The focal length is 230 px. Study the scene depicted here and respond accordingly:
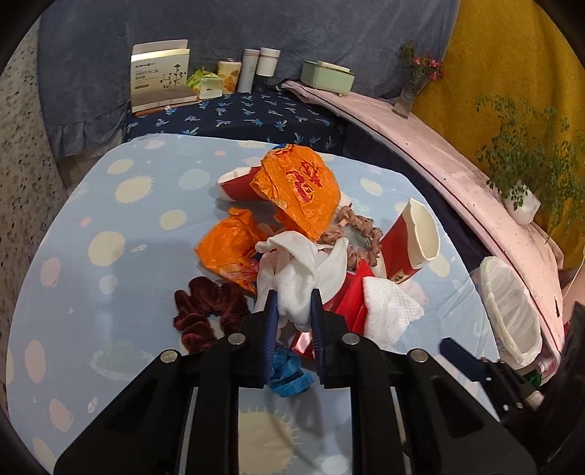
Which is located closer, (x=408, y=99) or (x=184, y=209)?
(x=184, y=209)

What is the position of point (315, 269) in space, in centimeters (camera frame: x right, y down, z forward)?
(1.3, 1.8, 12.9)

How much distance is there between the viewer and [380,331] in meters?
0.169

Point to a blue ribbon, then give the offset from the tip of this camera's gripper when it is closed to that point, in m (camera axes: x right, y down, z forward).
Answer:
(289, 373), offset (-0.003, 0.069, 0.019)

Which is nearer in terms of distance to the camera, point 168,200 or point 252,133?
point 168,200

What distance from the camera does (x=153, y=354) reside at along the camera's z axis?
142 mm

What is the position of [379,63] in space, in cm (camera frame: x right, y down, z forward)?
(44.7, -90.3, 84.6)

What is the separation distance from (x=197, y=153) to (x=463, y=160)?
1.052 meters

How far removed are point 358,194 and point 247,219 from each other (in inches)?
8.45

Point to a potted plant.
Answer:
(521, 205)

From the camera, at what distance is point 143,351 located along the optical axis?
141 millimetres

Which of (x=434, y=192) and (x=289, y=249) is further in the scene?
(x=434, y=192)

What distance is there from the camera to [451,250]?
32.9 cm

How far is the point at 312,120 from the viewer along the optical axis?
2.194 feet

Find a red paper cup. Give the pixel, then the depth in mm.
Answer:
(410, 239), 195 mm

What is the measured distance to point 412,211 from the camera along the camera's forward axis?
0.212 metres

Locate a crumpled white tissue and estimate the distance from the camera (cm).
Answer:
(296, 270), 12.7 cm

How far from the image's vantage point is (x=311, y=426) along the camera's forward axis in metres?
0.134

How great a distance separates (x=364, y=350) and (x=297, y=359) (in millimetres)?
107

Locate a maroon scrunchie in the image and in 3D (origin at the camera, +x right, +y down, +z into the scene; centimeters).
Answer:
(208,311), at (-6.9, 6.0, 16.8)

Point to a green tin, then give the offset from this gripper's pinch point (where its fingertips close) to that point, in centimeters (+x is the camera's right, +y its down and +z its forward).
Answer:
(327, 75), offset (13.3, -66.1, 56.9)

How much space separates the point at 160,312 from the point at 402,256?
9.29 inches

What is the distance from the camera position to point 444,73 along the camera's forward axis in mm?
721
